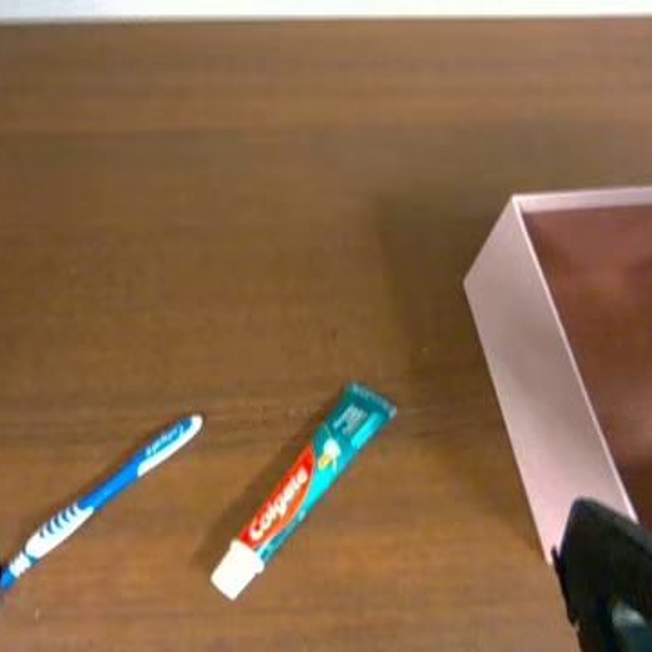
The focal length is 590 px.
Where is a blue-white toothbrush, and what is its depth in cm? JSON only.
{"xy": [169, 442], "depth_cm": 34.7}
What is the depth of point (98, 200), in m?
0.443
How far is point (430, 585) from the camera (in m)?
0.324
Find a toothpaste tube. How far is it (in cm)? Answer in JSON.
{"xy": [363, 410], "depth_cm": 36.0}
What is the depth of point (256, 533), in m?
0.315
